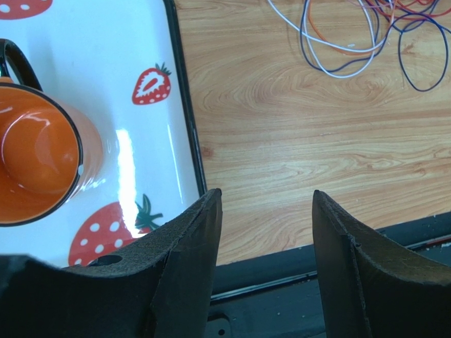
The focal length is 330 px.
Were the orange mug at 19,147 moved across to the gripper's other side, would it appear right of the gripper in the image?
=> yes
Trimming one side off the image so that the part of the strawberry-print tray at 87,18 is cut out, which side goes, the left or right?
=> left
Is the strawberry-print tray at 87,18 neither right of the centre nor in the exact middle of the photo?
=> yes
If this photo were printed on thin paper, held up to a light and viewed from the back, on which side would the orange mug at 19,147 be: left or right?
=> right
